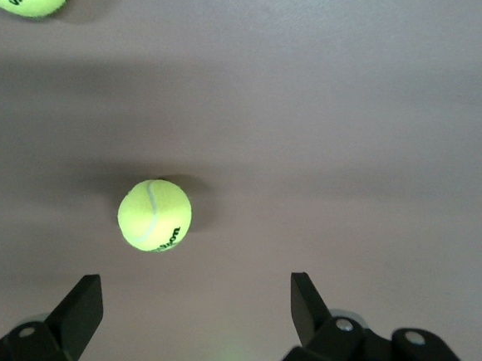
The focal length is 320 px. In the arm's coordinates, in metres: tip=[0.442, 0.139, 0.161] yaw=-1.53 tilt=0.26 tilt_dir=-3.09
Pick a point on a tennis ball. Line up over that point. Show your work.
Tennis ball: at (155, 209)
Going straight down, the gripper lands at: (204, 160)
Gap right in the picture ≈ -0.041 m
Gap up in the picture ≈ -0.023 m
Picture right, in the arm's axes = (cos(yaw), sin(yaw)) = (cos(-1.53), sin(-1.53)) = (0.041, -0.999)
Picture up, in the arm's axes = (-sin(yaw), cos(yaw)) = (0.999, 0.041)
Move = gap right · picture right + gap up · picture up = -0.041 · (0.041, -0.999) + (-0.023) · (0.999, 0.041) = (-0.025, 0.040) m
New position = tip + move = (0.442, 0.139) + (-0.025, 0.040) = (0.417, 0.179) m
Length of the move = √((-0.025)² + 0.040²) = 0.047 m
Already lined up (within 0.02 m)? 0.047 ≥ 0.02, so no
